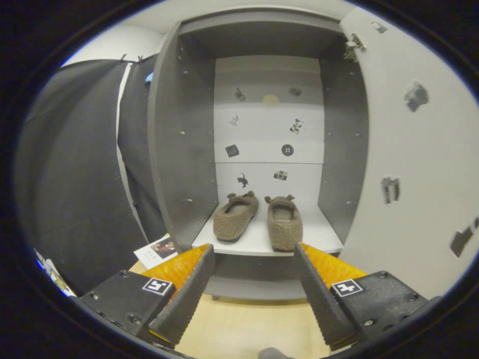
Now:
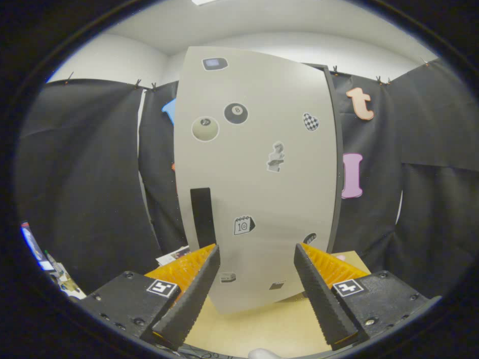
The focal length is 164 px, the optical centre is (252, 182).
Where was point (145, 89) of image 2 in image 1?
[130, 63]
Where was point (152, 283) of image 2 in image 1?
on the gripper
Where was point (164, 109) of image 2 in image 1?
[147, 79]
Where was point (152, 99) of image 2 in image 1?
[136, 71]
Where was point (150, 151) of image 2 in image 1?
[130, 124]
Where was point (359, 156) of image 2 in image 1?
hidden
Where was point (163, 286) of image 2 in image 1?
on the gripper
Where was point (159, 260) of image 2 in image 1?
[137, 252]
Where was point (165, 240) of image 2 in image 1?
[149, 224]
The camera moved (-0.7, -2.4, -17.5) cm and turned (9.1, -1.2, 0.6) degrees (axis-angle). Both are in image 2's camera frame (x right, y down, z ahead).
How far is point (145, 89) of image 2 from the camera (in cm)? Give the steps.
Match in image 1: (130, 63)
Lens distortion: too large to triangulate
Estimated depth ≈ 89.6 cm
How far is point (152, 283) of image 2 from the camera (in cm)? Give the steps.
Match in image 1: it moves with the camera, so can't triangulate
Estimated depth ≈ 6.2 cm
